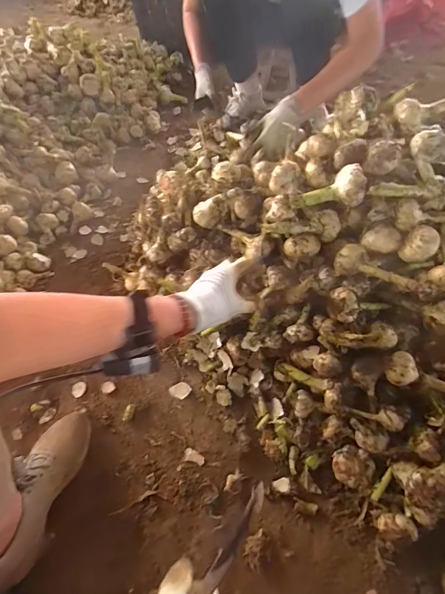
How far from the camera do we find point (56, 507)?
22.99 inches

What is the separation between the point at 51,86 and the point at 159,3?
0.635m

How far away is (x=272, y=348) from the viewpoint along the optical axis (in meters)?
0.580

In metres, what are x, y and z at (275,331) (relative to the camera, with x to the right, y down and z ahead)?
(0.095, 0.063, 0.571)

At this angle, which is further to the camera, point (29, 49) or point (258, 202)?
point (29, 49)

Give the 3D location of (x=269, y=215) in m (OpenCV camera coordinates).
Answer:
(0.079, -0.136, 0.532)

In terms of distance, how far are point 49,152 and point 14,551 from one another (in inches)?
36.97

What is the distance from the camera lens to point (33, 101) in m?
1.022

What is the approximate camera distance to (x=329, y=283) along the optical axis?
20.48 inches

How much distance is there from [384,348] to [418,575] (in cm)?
32.6

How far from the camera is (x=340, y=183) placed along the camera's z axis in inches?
19.43

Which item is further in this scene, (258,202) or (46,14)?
(46,14)

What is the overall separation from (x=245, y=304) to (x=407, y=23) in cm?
166.1

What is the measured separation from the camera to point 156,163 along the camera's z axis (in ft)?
3.366

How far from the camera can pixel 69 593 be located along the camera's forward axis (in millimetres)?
505

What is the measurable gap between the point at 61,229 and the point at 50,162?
21.5 cm

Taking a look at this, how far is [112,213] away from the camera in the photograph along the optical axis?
0.925 m

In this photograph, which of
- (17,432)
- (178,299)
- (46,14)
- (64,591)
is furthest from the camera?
(46,14)

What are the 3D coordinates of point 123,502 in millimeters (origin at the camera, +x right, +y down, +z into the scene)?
(-171, 354, 547)

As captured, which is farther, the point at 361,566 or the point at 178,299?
the point at 361,566

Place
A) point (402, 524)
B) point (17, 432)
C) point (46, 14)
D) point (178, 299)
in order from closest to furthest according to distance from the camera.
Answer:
point (178, 299) → point (402, 524) → point (17, 432) → point (46, 14)

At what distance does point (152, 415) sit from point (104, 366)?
278mm

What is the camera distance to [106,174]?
96.5 cm
